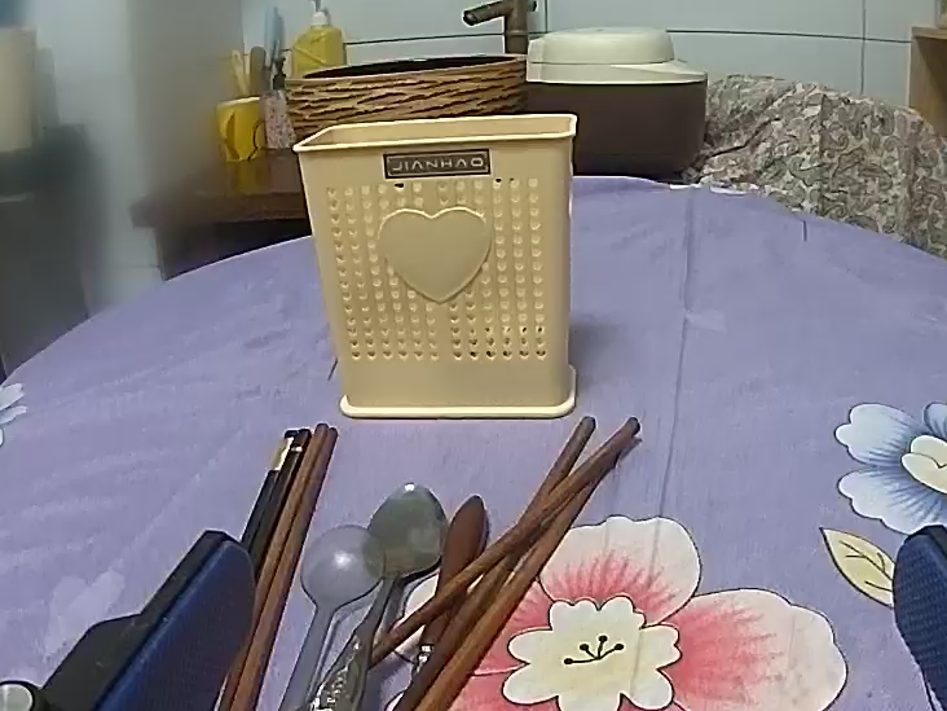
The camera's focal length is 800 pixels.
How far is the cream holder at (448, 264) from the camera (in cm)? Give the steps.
Actual size ≈ 13.2 cm
Opposite edges: (319, 269), (569, 265)
Size in the image = √((569 − 319)² + (269 − 265)²) = 250 px
Distance from the camera = focal length × actual size / size in the image = 800 × 13.2 / 250 = 42.2 cm
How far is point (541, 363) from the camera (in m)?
0.427
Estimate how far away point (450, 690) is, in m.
0.249
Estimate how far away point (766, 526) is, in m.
0.337
